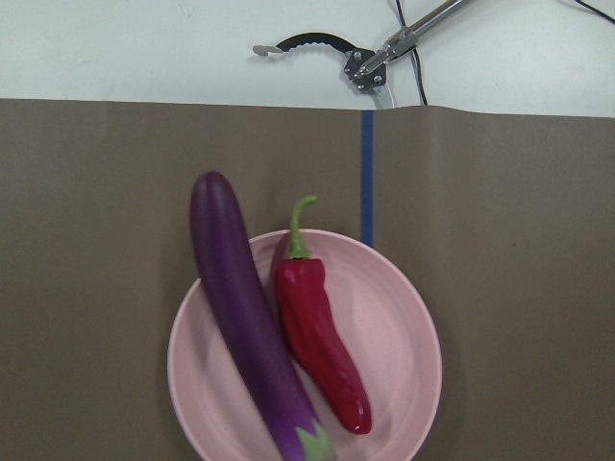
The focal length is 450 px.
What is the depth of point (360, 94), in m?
0.508
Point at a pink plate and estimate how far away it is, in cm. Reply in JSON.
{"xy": [382, 321], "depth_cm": 35.1}
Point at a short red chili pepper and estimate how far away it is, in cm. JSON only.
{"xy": [314, 343], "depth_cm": 31.1}
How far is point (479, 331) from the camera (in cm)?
35.5
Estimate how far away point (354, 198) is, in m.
0.379
